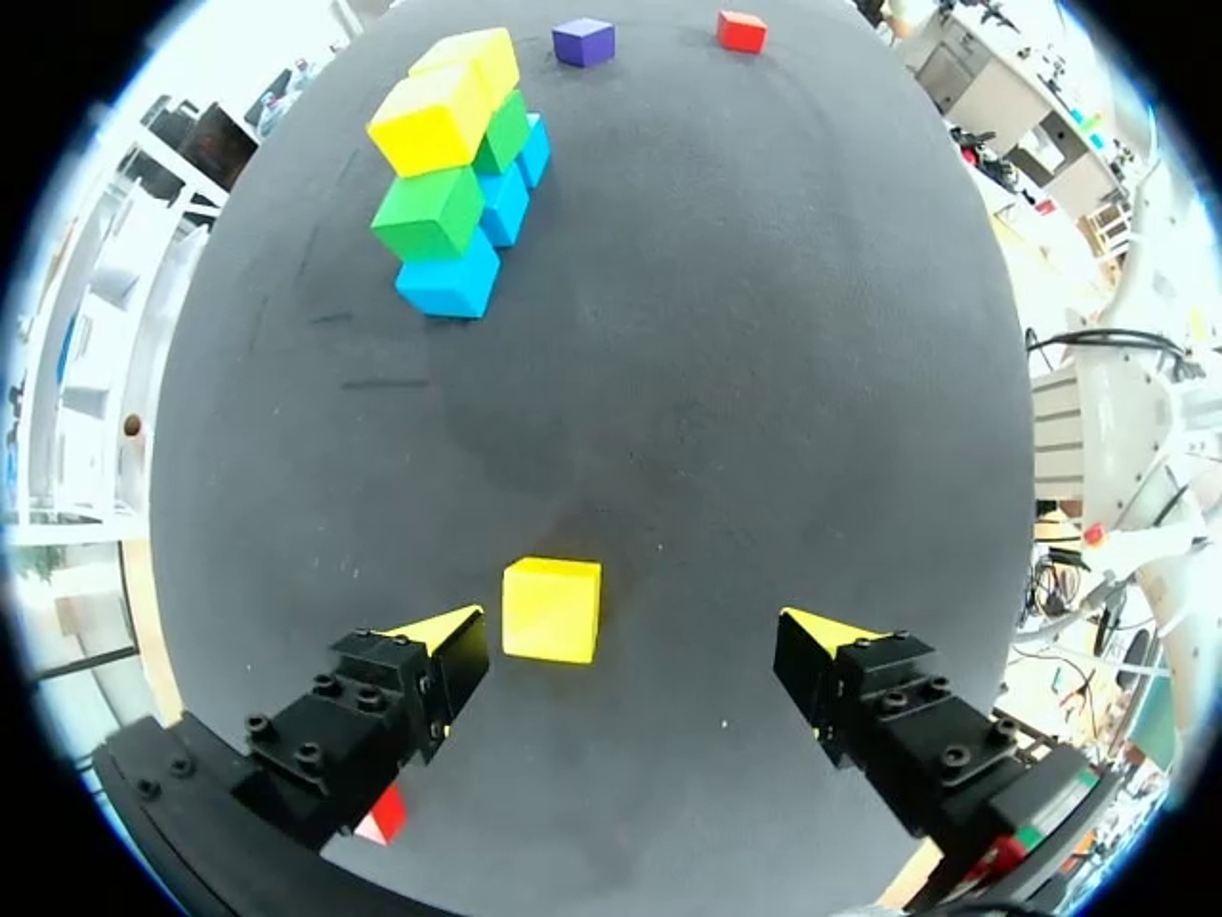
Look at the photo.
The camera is 151 mm above the table.
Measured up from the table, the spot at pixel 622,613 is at 0 mm.
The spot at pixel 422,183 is 58 mm above the table.
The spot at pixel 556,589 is 35 mm above the table.
